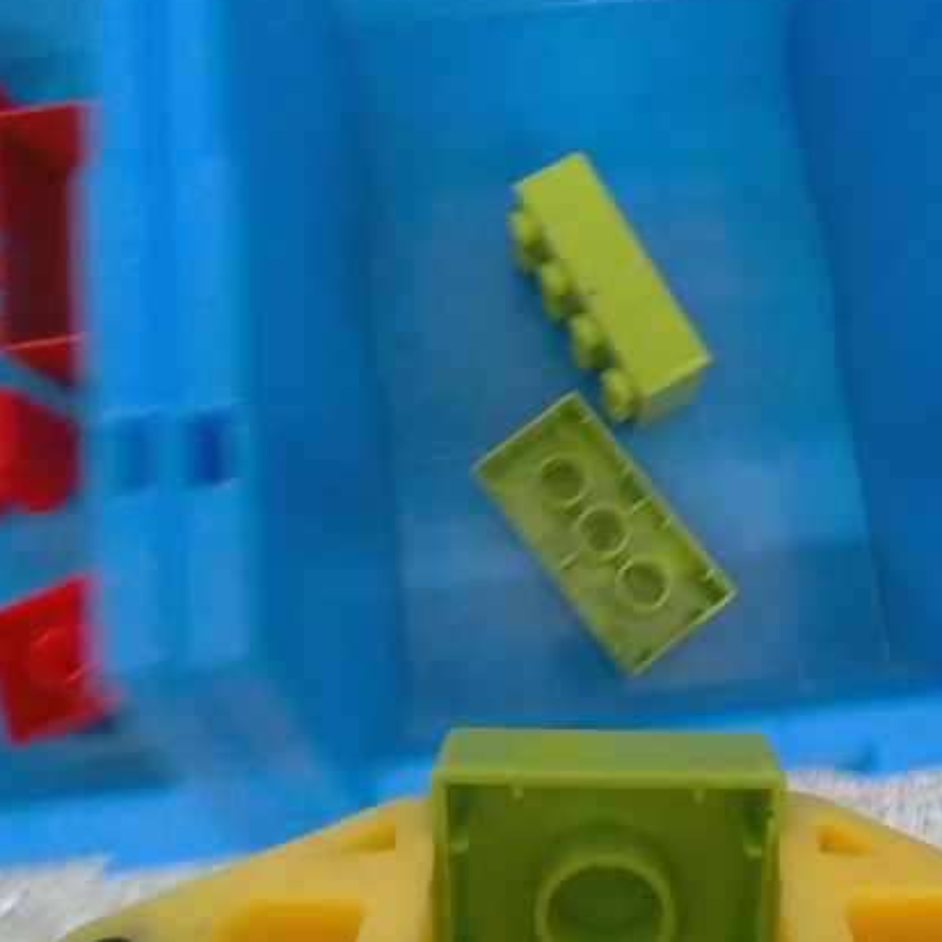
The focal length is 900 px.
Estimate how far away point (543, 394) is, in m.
0.244
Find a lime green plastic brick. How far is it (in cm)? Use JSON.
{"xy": [632, 570], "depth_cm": 21.5}
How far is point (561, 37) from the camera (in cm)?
26.2
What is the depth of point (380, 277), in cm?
24.7
